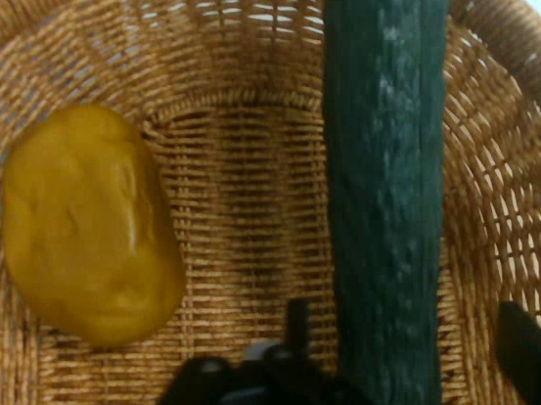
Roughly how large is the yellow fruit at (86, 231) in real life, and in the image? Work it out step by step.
True size ≈ 8.7 cm
Edge pixels: (56, 112), (115, 344)
Size in pixels = √((115 - 56)² + (344 - 112)²) = 239 px
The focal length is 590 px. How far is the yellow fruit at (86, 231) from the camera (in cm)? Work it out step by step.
Depth = focal length × true size / size in pixels = 590 × 8.7 / 239 = 21.5 cm
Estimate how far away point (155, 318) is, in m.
0.214
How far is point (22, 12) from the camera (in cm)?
21.6
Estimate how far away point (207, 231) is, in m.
0.254
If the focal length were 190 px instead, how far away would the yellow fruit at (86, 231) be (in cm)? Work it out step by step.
Depth = focal length × true size / size in pixels = 190 × 8.7 / 239 = 6.9 cm
